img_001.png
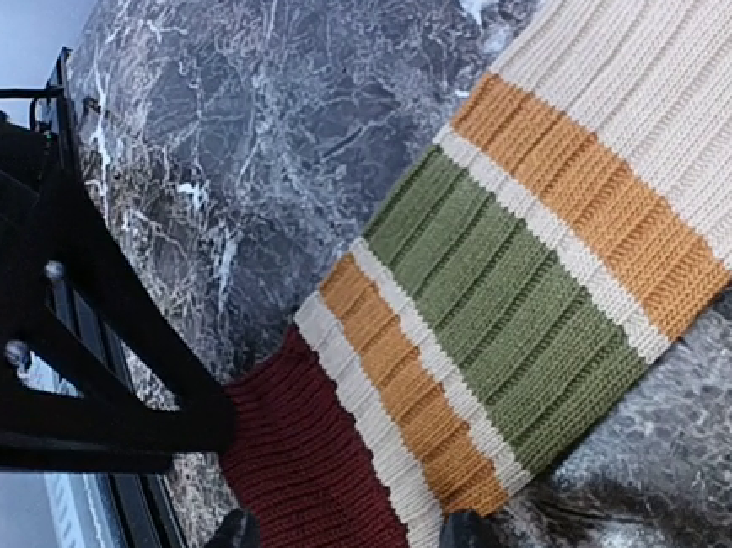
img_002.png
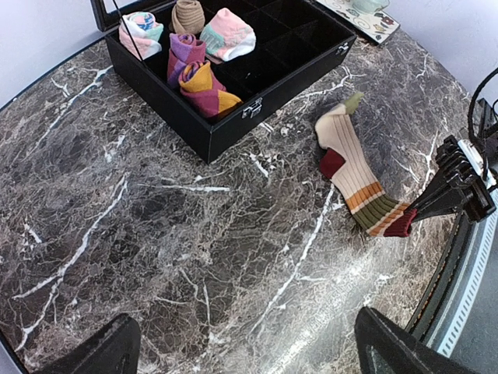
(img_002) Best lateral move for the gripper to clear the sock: left.
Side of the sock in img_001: right.
